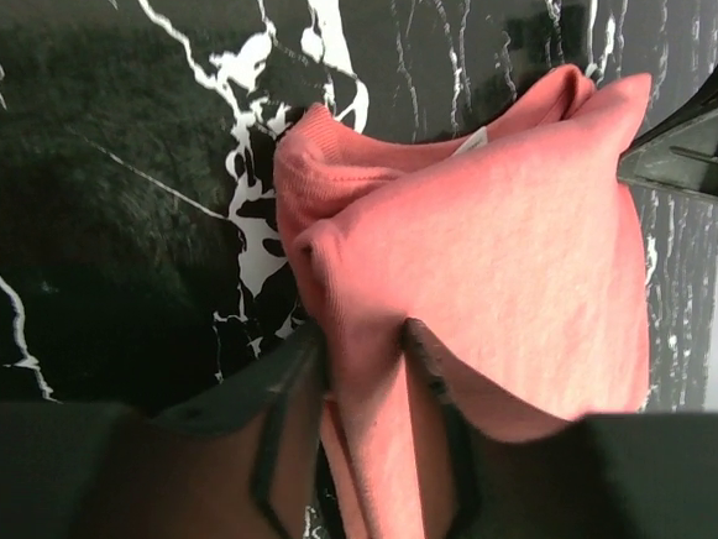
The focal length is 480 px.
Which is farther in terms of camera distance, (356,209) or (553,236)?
(553,236)

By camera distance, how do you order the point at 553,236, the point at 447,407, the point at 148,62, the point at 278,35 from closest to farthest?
the point at 447,407, the point at 148,62, the point at 278,35, the point at 553,236

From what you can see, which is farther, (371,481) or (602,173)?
(602,173)

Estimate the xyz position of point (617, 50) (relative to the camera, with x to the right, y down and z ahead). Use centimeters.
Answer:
(15.8, -13.4, 28.9)

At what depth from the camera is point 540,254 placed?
0.20 meters

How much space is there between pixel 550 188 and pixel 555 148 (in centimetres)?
1.6

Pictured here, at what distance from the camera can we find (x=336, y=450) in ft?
0.47

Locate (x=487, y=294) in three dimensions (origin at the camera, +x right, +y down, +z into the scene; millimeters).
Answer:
(48, 9, 177)

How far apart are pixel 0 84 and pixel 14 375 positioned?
57mm

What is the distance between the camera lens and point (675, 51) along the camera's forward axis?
1.201 ft

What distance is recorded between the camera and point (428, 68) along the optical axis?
17.4 cm

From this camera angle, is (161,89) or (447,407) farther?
(161,89)

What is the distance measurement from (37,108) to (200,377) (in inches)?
2.84

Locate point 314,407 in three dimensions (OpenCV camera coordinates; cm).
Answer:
(-1.2, 3.7, 13.0)

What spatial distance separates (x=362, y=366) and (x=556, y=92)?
172mm

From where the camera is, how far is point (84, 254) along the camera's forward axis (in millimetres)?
106

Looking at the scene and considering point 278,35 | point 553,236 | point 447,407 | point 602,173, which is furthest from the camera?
point 602,173

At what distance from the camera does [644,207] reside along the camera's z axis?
35.9 cm

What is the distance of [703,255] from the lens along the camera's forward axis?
52.4cm

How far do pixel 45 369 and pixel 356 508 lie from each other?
0.323ft

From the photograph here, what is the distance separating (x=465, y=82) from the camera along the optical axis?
0.622ft

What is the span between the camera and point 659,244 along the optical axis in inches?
15.76

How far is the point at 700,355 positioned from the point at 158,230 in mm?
668
